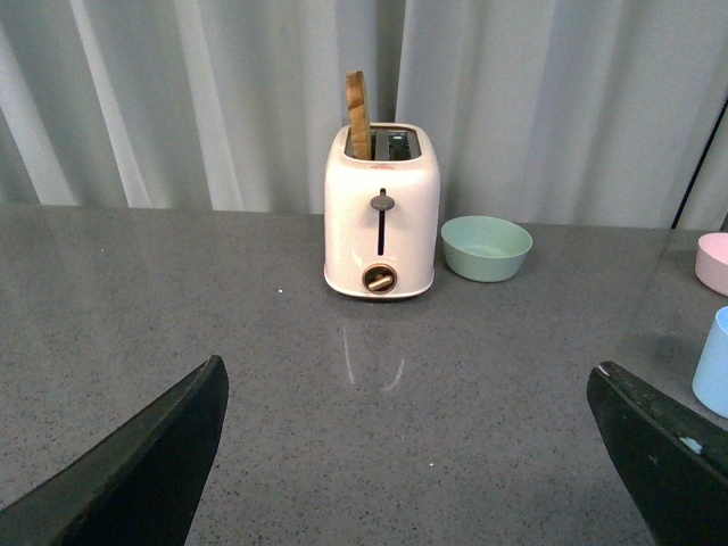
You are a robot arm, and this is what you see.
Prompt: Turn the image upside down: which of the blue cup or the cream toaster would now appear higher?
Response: the blue cup

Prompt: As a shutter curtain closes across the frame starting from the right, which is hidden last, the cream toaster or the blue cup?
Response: the cream toaster

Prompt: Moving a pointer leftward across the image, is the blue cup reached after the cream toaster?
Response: no

